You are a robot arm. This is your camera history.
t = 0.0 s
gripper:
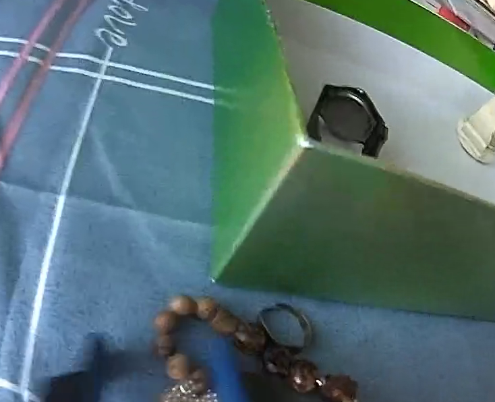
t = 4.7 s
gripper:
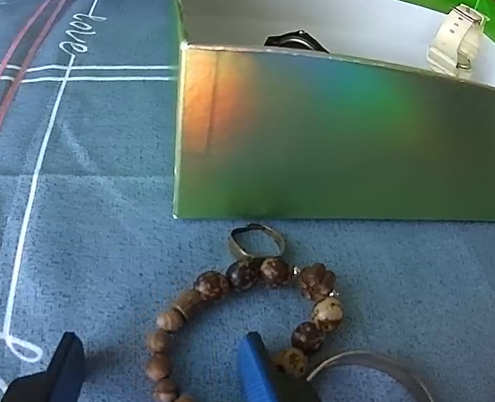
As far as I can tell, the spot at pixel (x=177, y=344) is 13 centimeters from the camera.
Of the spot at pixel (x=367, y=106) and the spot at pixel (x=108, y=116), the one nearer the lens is the spot at pixel (x=367, y=106).
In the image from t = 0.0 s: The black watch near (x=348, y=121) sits 22 centimeters from the camera.
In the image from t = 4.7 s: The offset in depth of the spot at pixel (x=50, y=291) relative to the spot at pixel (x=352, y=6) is -17 centimeters.
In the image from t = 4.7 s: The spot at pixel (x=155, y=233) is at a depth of 15 centimeters.
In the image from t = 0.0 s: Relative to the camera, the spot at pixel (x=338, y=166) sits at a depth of 10 centimeters.
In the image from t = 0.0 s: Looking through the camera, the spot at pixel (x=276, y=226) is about 12 centimeters away.
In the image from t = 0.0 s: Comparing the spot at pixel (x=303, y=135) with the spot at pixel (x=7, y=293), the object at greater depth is the spot at pixel (x=7, y=293).
